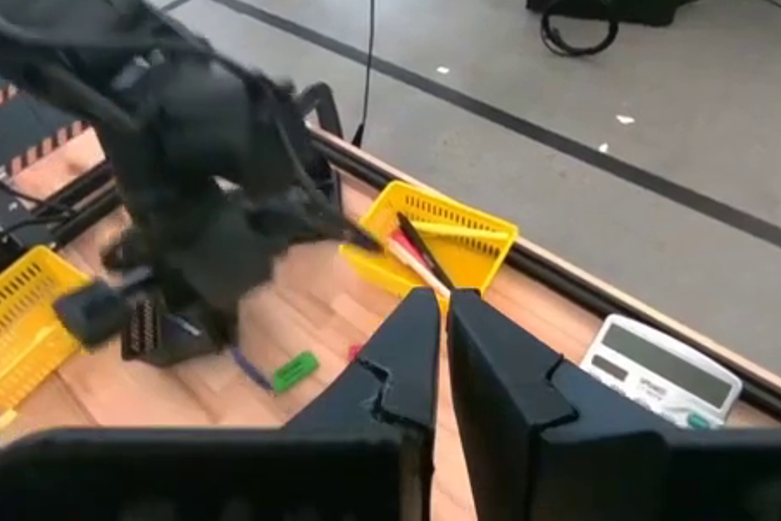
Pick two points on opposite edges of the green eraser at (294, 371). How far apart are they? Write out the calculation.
Actual size ≈ 4.9 cm
Edges: (273, 386), (315, 357)
Size in pixels = √((315 - 273)² + (386 - 357)²) = 51 px
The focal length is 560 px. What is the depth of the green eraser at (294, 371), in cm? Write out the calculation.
Depth = focal length · actual size / size in pixels = 560 · 4.9 / 51 = 53.8 cm
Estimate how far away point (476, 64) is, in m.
2.224
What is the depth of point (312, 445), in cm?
3.5
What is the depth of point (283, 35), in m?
2.525
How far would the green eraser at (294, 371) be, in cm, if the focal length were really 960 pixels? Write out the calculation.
Depth = focal length · actual size / size in pixels = 960 · 4.9 / 51 = 92.2 cm
